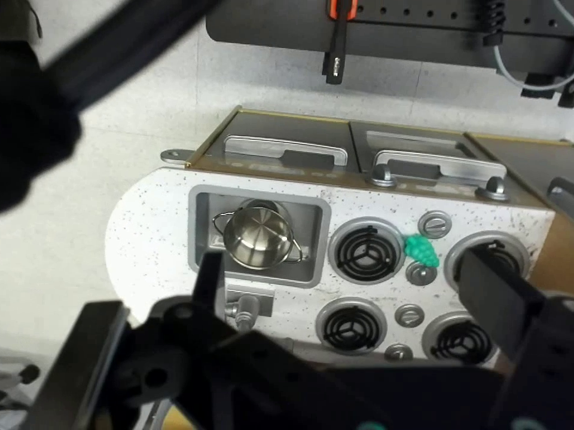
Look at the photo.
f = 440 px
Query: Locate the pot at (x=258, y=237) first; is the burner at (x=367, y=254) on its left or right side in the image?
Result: Right.
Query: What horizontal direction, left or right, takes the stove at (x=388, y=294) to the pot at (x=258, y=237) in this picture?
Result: Left.
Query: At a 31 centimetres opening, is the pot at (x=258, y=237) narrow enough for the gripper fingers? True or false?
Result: True.
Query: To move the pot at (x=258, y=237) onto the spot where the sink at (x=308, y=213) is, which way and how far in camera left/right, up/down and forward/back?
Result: 9.3 centimetres to the right; 4.6 centimetres up; 3.4 centimetres back.
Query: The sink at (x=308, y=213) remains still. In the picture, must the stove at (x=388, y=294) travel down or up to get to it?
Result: Up.
